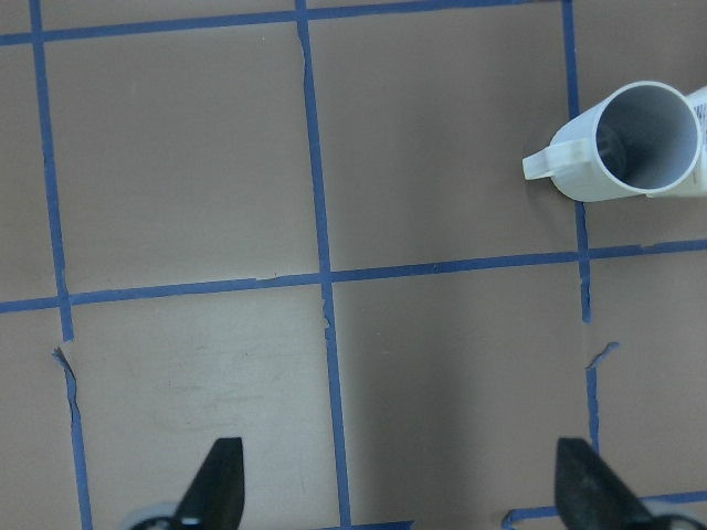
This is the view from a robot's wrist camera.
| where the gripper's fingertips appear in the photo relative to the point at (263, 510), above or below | Above. |
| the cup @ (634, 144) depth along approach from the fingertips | 303mm. |
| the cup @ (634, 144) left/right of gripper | Right. |
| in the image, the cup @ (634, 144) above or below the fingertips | Above. |
